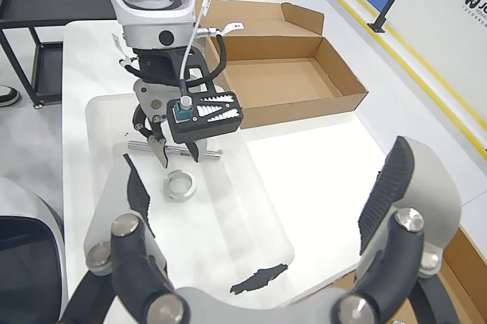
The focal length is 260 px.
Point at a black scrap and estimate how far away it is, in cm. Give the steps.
Location: (260, 277)
Edges: (235, 294), (284, 264)
Span in the image = √((284 - 235)² + (294 - 264)²) = 57 px
Real span ≈ 6.2 cm
Distance from the camera = focal length × real span / span in the image = 260 × 6.2 / 57 = 28.3 cm
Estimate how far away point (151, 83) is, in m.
0.282
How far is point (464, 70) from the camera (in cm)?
195.7
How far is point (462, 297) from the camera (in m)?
0.405
